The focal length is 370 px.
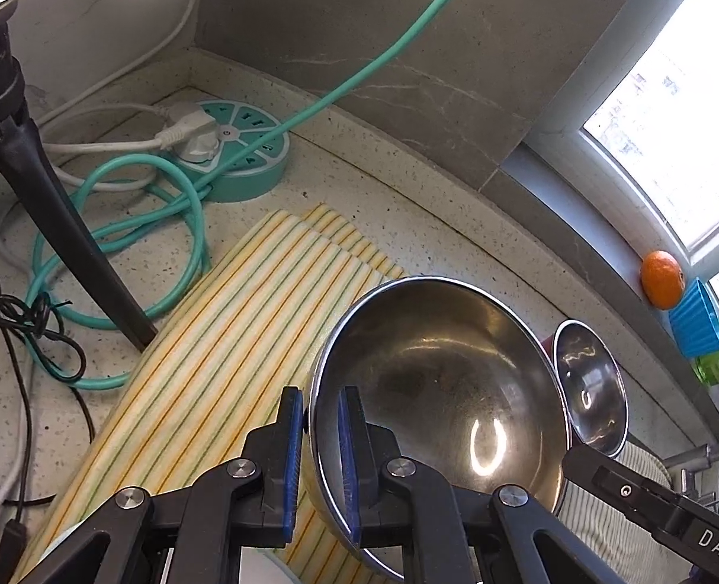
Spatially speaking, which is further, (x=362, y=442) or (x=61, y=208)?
(x=61, y=208)

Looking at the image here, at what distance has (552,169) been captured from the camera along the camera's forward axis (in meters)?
0.40

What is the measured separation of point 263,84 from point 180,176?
195mm

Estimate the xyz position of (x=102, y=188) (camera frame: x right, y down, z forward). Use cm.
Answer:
(-16.8, -7.1, 19.1)

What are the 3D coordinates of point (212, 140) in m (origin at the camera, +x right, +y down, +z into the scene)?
(-0.110, -0.117, 0.246)

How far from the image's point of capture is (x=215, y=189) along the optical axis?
262mm

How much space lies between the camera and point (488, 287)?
0.36 m

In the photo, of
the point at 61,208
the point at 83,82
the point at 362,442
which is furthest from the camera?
the point at 83,82

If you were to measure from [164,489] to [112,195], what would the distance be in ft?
0.75

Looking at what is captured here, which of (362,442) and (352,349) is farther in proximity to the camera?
(352,349)

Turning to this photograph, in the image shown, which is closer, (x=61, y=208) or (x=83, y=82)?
(x=61, y=208)

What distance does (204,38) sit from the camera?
30.4 cm

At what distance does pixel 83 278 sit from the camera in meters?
0.14

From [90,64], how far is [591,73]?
50.5 centimetres

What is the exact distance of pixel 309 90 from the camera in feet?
1.08

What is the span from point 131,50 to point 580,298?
0.54 metres

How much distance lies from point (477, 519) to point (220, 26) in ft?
1.44

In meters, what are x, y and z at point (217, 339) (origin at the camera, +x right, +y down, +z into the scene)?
(-0.077, 0.026, 0.185)

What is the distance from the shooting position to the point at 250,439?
0.09 meters

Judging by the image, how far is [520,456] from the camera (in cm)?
16.4

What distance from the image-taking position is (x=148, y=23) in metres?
0.23

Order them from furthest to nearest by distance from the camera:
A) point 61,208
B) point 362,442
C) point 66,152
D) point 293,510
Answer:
point 66,152
point 61,208
point 362,442
point 293,510

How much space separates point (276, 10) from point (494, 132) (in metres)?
0.24
